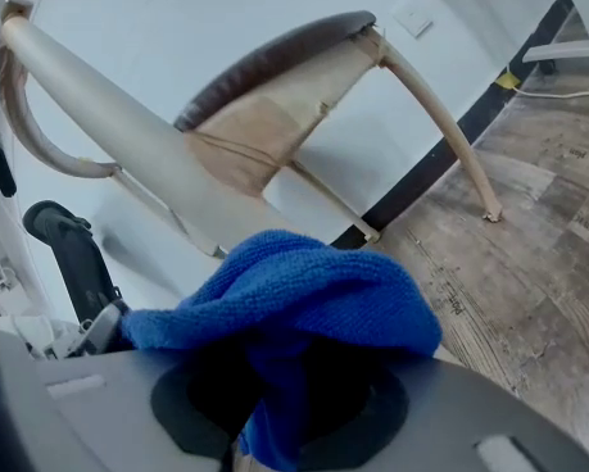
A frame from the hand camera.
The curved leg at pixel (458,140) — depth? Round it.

0.22 meters

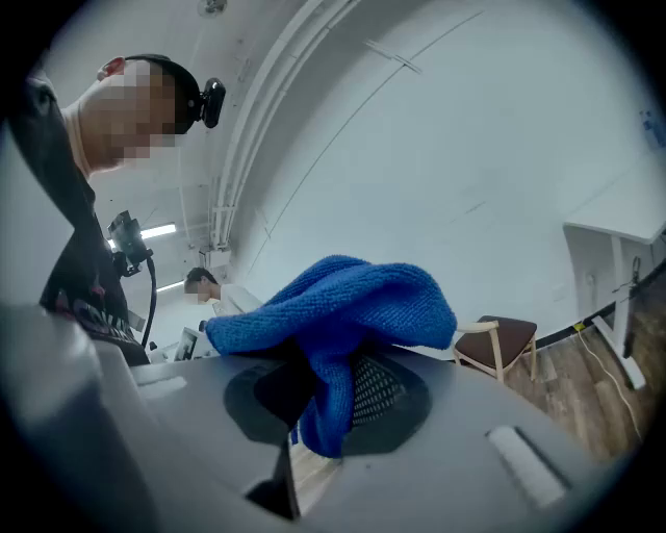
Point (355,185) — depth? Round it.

1.19 meters

